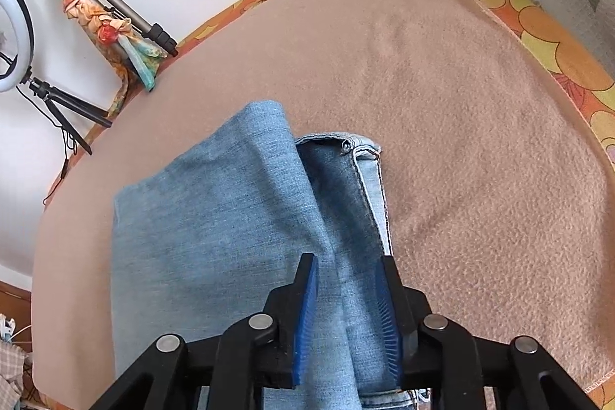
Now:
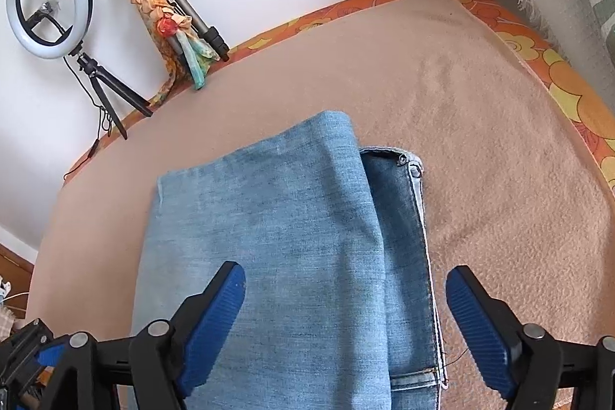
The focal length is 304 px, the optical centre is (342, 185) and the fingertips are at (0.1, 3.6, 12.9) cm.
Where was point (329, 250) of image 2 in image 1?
[276, 263]
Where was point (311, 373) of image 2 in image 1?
[277, 399]
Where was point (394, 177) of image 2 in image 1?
[339, 169]
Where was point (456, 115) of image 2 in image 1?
[413, 80]
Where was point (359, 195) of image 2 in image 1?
[298, 199]
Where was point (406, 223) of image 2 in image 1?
[359, 222]
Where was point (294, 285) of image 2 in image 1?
[245, 306]
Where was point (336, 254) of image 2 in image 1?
[283, 268]
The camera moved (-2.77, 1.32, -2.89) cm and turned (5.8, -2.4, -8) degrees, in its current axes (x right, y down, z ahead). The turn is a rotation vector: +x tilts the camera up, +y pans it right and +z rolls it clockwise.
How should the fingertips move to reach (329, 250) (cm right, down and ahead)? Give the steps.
In image 1: (276, 263)
Lens distortion: small
Without the rotation = (276, 263) rotated by (-5.8, 2.4, 8) degrees = (275, 286)
Shift in x = 275 - 329 = -54 px
Pixels from centre = 275 - 342 = -67 px
Depth = (focal length * move right - pixels from centre * move ahead) / shift = (304 * (-2.77) - (-67) * (-2.89)) / (-54) = (-842.08 - 193.63) / (-54) = -1035.71 / (-54) = 19.2 cm
Right of the camera = (x - centre x) * depth / focal length = (329 - 342) * 19.2 / 304 = -0.8 cm
Down from the camera = (y - centre y) * depth / focal length = (250 - 185) * 19.2 / 304 = 4.1 cm
Offset = (right, down, depth) - fingertips = (-0.8, 4.1, 19.2) - (0.1, 3.6, 12.9) = (-0.9, 0.5, 6.3) cm
Between the fingers? no
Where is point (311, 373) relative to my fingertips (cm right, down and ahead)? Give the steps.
In image 1: (277, 399)
Lens distortion: too large to triangulate
Depth ~ 13.4 cm
Right of the camera ~ -1.6 cm
Down from the camera ~ 9.6 cm
Offset = (right, down, depth) - fingertips = (-1.6, 9.6, 13.4) - (0.1, 3.6, 12.9) = (-1.7, 6.0, 0.5) cm
Between the fingers? no
